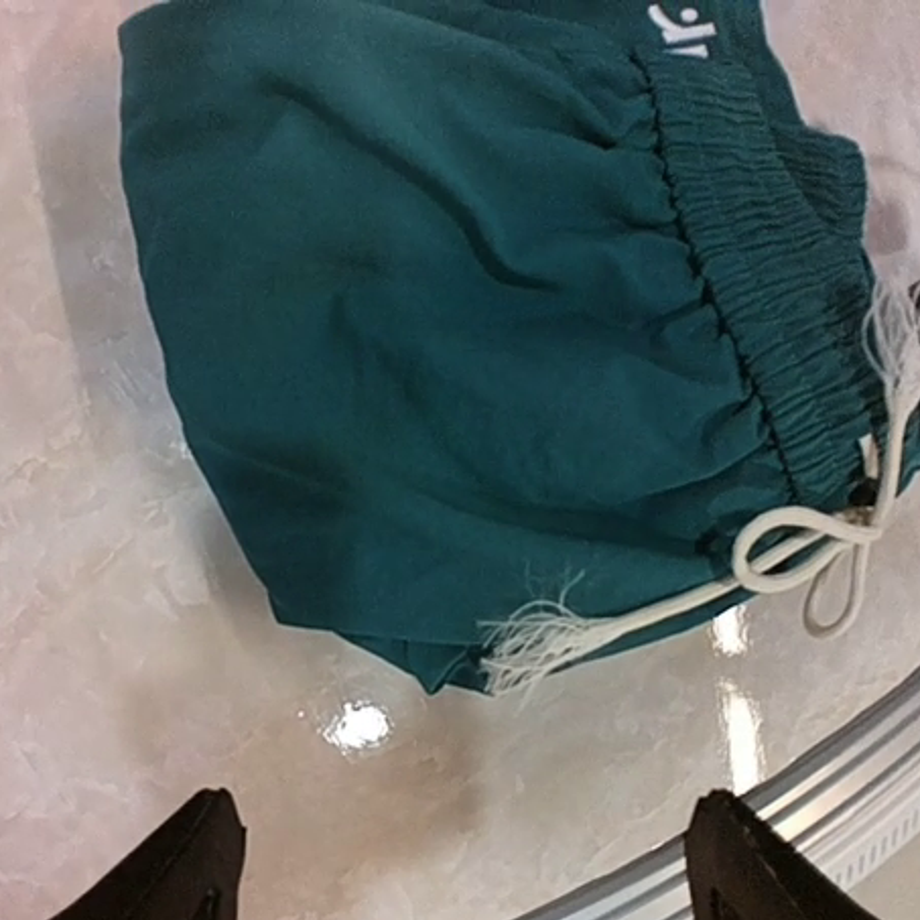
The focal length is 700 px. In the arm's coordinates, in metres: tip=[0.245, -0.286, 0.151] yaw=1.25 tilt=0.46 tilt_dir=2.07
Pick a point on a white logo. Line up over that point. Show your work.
White logo: pixel (681, 35)
Going straight down, the gripper lands at: (349, 628)
Error right in the picture ~ 0.141 m
Error up in the picture ~ 0.222 m
Picture right, in the arm's axes = (cos(yaw), sin(yaw)) = (cos(1.25), sin(1.25)) = (0.315, 0.949)
Picture up, in the arm's axes = (-sin(yaw), cos(yaw)) = (-0.949, 0.315)
Move = error right * picture right + error up * picture up = 0.141 * (0.315, 0.949) + 0.222 * (-0.949, 0.315) = (-0.166, 0.204) m
Target = tip + move = (0.245, -0.286) + (-0.166, 0.204) = (0.079, -0.082) m
Length of the move = sqrt((-0.166)**2 + 0.204**2) = 0.263 m
Already lined up (within 0.02 m)? 0.263 >= 0.02, so no
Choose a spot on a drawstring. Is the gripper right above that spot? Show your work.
Drawstring: pixel (545, 638)
Going straight down, the gripper lands at: (349, 628)
Error right in the picture ~ 0.053 m
Error up in the picture ~ -0.004 m
Picture right, in the arm's axes = (cos(yaw), sin(yaw)) = (cos(1.25), sin(1.25)) = (0.315, 0.949)
Picture up, in the arm's axes = (-sin(yaw), cos(yaw)) = (-0.949, 0.315)
Move = error right * picture right + error up * picture up = 0.053 * (0.315, 0.949) + (-0.004) * (-0.949, 0.315) = (0.020, 0.049) m
Target = tip + move = (0.245, -0.286) + (0.020, 0.049) = (0.265, -0.237) m
Length of the move = sqrt(0.020**2 + 0.049**2) = 0.053 m
Lined up (within 0.02 m)? 0.053 >= 0.02, so no
